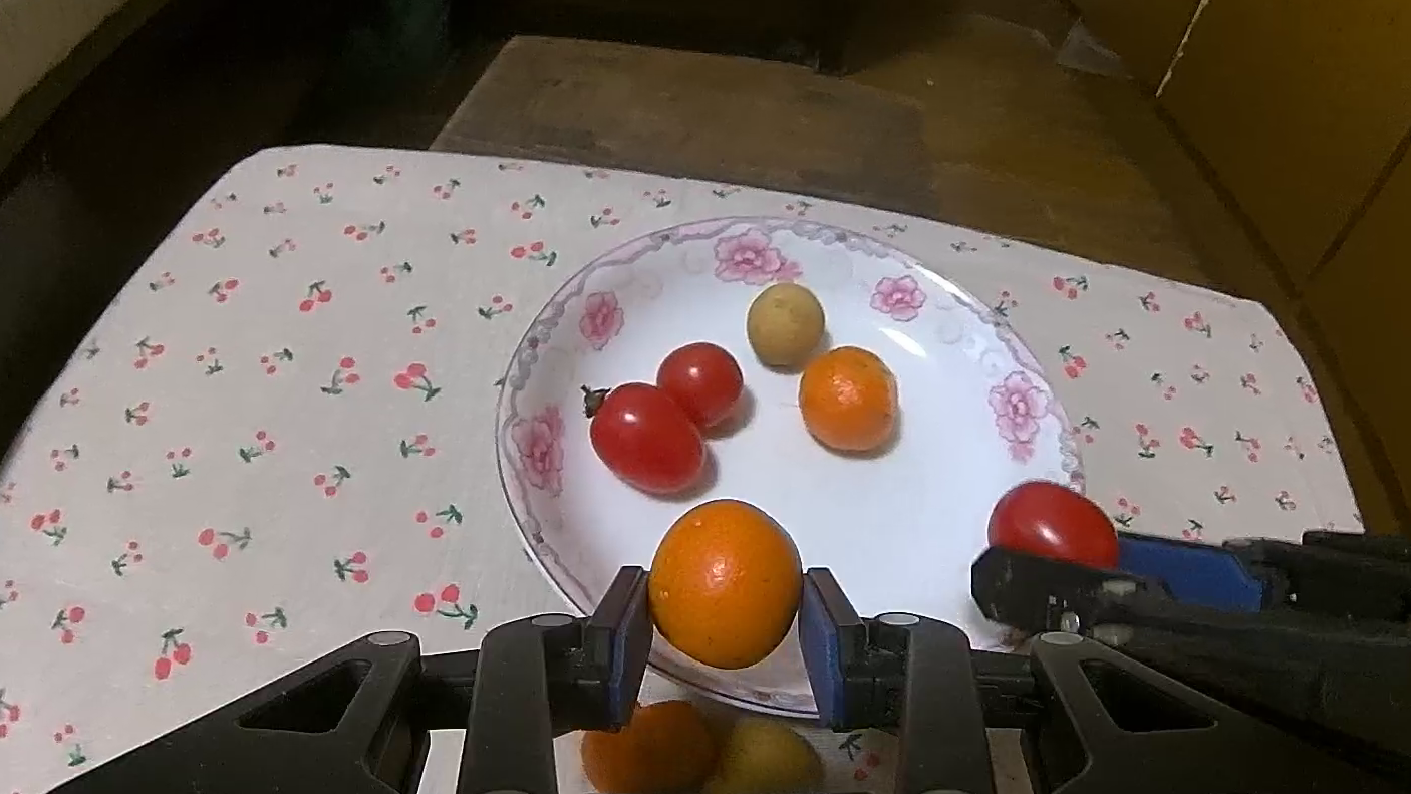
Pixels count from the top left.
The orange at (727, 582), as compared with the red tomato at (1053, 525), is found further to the left in the image.
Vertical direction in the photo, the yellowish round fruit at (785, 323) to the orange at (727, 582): down.
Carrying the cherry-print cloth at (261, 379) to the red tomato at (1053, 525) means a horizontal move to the right in the frame.
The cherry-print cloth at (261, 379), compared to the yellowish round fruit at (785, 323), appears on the left side in the image.
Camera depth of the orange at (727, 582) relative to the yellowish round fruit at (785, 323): closer.
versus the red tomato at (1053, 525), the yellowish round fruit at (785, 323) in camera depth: farther
